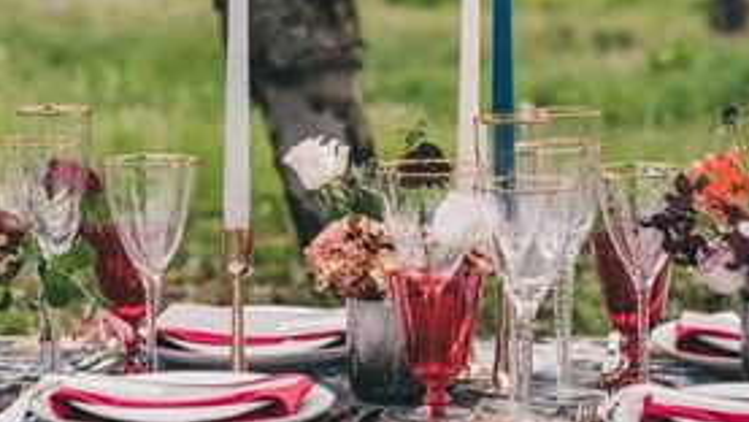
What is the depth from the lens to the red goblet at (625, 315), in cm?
351.6
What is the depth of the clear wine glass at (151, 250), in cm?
347.7
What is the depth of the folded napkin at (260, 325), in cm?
386.1
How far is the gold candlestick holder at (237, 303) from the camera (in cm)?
335.5
